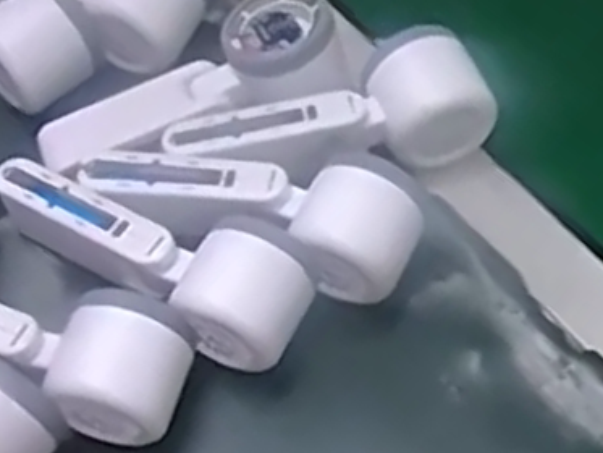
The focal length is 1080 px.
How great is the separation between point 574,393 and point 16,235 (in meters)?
0.30

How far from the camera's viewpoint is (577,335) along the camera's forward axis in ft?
1.67

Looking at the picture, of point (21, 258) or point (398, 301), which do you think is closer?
point (398, 301)

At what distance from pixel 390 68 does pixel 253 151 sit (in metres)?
0.08

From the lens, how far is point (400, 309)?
1.735ft

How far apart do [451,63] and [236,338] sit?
7.07 inches

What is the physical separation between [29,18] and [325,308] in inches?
8.97

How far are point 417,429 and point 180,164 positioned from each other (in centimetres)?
17.4

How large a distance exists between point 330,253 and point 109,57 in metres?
0.18

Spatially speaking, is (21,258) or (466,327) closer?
(466,327)

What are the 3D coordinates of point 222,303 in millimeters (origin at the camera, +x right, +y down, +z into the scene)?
(-36, 35, 489)

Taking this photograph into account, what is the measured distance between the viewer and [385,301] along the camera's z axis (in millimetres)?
529

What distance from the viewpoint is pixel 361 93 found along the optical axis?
55.8 cm

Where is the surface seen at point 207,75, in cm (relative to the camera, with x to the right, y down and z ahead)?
(-4.8, -7.8, 57.0)

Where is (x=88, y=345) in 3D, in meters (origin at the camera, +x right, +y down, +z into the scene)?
(-0.093, 0.052, 0.472)

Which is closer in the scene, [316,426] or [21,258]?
[316,426]

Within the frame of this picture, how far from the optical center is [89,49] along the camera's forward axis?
0.60 metres

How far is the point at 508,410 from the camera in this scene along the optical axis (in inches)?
19.54

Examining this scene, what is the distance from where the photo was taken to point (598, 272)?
0.57m

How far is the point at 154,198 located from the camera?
0.53 metres

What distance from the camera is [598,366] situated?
0.50 metres
